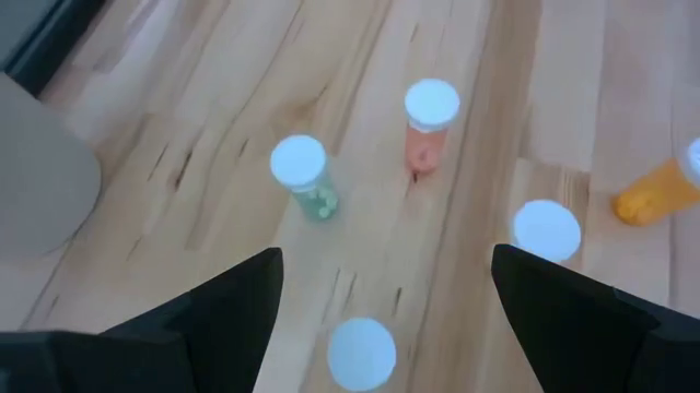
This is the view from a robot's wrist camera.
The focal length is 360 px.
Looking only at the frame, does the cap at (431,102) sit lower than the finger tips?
no
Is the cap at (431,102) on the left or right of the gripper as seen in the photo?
right
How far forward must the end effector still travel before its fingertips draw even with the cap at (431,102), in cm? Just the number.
8.0
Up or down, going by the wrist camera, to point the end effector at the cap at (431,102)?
up
